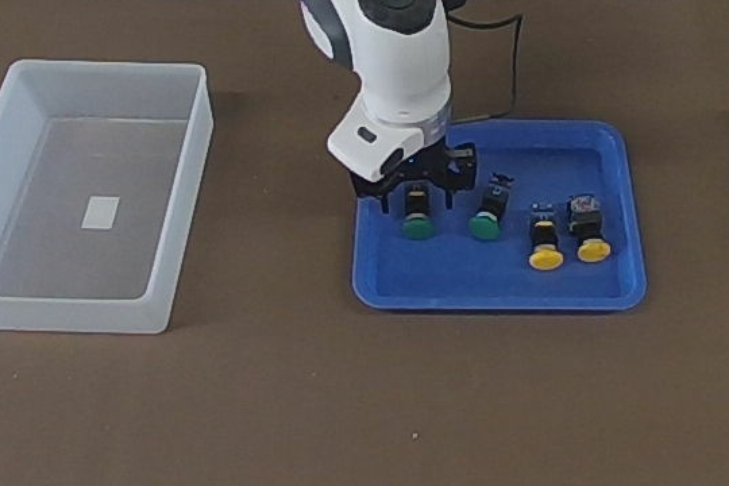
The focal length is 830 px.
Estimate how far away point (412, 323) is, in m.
0.934
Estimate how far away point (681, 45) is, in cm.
119.0
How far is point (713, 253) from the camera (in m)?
0.996
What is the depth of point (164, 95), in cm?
107.0
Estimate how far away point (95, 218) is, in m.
1.004
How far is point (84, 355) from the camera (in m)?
0.903
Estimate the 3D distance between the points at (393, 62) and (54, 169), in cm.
56.1
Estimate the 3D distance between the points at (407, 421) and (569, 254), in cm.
27.2
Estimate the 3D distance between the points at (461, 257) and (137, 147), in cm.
44.3
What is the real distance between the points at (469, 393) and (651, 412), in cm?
19.4
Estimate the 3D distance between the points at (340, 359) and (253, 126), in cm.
35.1
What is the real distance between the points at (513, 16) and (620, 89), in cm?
19.7
